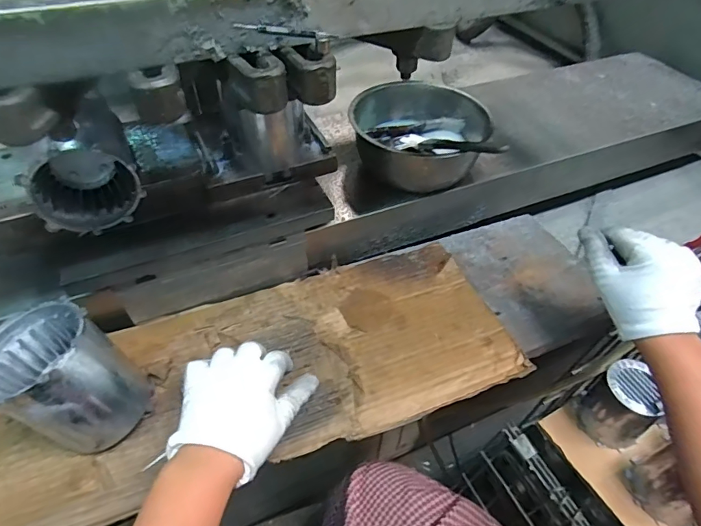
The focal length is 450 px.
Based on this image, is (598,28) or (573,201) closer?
(573,201)

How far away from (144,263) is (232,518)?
2.373 ft

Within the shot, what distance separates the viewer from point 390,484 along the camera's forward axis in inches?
23.09

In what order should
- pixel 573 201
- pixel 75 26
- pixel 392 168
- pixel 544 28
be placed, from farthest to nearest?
1. pixel 544 28
2. pixel 573 201
3. pixel 392 168
4. pixel 75 26

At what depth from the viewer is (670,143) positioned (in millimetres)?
802

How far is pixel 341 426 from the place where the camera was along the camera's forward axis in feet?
1.439

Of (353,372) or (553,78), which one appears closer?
(353,372)

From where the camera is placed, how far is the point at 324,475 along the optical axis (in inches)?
40.45

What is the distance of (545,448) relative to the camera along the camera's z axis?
0.709m

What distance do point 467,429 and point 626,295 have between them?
36.14 inches

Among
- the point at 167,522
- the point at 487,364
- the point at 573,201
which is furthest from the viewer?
the point at 573,201

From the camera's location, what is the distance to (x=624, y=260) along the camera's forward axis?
0.431 m

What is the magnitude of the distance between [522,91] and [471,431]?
875 millimetres

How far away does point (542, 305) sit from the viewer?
1.778 ft

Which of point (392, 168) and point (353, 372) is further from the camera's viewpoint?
point (392, 168)

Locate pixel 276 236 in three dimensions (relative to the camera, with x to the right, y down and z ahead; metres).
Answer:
(-0.083, -0.030, 0.515)

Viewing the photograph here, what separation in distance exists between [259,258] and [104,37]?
288 mm

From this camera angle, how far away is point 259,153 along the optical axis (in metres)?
0.503

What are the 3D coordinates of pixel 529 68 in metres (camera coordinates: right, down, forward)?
(0.440, -0.477, 1.105)

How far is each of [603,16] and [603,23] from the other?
0.62 inches

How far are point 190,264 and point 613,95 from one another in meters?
0.752

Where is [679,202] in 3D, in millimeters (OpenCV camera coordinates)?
(595, -110, 809)

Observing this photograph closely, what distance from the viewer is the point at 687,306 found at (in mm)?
421
